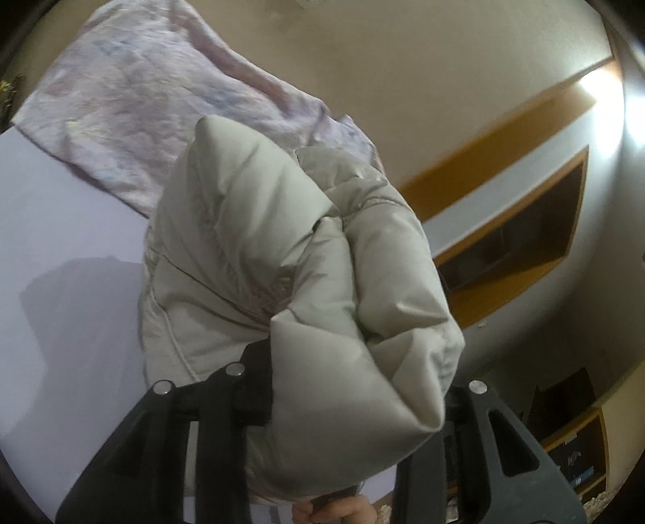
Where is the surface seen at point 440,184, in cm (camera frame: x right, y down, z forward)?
(35.9, -23.6, 66.1)

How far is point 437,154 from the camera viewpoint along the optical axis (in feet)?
1.938

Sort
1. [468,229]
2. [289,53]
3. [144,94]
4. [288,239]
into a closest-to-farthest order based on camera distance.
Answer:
[288,239] < [144,94] < [289,53] < [468,229]

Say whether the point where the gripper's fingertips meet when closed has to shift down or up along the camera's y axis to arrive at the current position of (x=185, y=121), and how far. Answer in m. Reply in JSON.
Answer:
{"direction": "up", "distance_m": 0.243}

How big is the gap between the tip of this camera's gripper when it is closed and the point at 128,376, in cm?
21.8

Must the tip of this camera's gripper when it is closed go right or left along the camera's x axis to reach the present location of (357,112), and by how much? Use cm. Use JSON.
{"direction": "right", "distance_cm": 8.4}

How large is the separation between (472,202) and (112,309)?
0.956m

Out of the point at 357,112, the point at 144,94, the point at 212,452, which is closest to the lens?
the point at 212,452

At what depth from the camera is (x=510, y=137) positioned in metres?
0.543

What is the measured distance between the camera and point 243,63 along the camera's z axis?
0.280 meters

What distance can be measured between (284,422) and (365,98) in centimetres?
59.8

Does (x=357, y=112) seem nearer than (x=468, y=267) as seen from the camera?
Yes

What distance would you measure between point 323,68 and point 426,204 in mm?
498

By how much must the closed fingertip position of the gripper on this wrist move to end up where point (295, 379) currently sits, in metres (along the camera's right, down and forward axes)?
(-0.007, -0.002, -0.066)

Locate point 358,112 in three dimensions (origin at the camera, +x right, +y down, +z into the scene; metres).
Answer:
(0.087, -0.348, 0.493)

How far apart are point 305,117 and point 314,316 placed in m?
0.428

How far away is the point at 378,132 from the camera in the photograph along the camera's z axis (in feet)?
1.754

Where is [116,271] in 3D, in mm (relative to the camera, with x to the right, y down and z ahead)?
(-246, 10, 223)

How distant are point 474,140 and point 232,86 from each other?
649 millimetres

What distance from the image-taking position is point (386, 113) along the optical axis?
50.0cm

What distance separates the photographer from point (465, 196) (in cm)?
69.9

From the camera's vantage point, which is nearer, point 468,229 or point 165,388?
point 165,388

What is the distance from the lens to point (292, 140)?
40.7 cm

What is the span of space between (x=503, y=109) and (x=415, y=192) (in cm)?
41.3

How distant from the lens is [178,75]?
23.1 centimetres

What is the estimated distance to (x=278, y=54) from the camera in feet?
1.194

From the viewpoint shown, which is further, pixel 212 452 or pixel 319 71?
pixel 319 71
